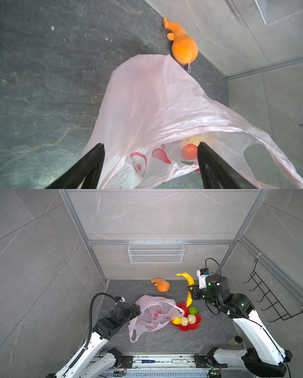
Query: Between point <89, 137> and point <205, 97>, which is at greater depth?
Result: point <89, 137>
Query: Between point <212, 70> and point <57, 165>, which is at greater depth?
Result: point <212, 70>
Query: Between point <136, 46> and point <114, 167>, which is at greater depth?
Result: point <136, 46>
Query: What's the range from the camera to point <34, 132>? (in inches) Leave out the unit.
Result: 8.7
